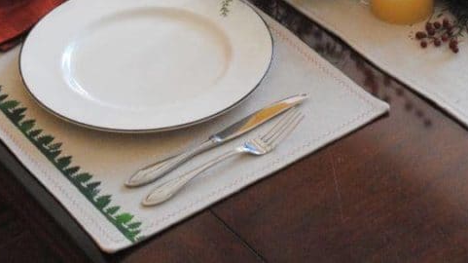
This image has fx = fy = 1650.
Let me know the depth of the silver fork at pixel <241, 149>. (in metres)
1.66 metres
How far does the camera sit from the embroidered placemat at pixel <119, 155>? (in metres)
1.67 metres
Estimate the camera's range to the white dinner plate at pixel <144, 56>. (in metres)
1.78 metres
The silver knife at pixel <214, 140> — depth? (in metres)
1.67 metres
